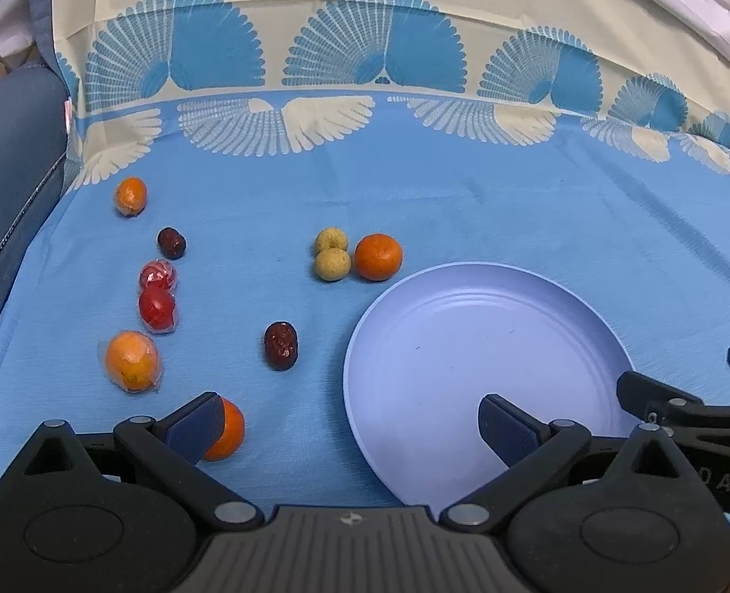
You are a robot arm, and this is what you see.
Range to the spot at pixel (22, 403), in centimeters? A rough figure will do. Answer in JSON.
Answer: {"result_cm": 21}
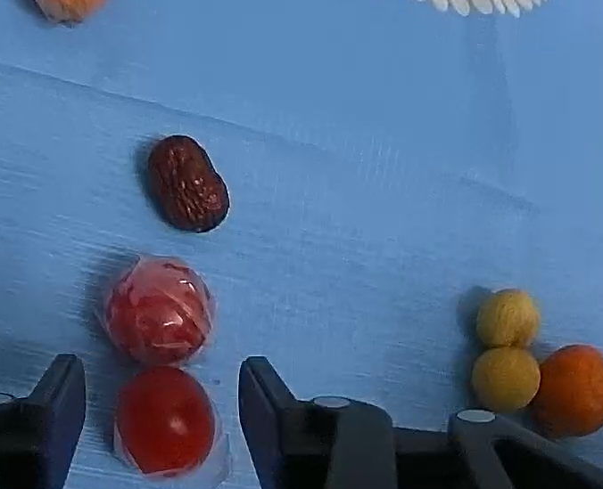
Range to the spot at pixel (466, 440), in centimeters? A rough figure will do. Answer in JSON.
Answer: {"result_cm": 9}
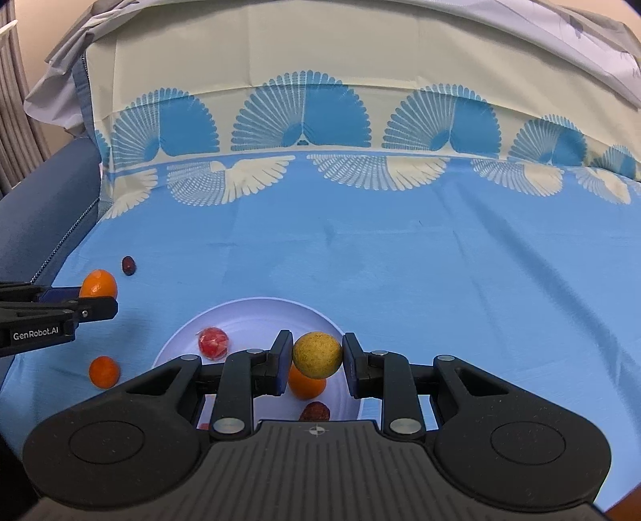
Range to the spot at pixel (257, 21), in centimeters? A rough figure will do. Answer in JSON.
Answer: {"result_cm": 42}
